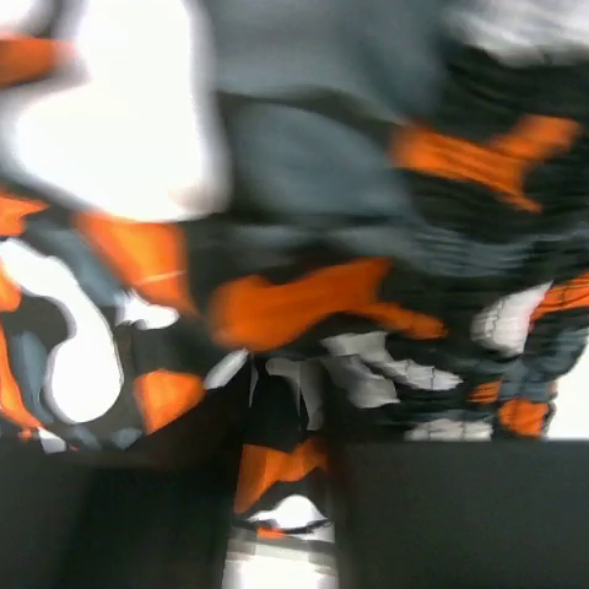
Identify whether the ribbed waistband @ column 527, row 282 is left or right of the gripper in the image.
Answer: The ribbed waistband @ column 527, row 282? right.
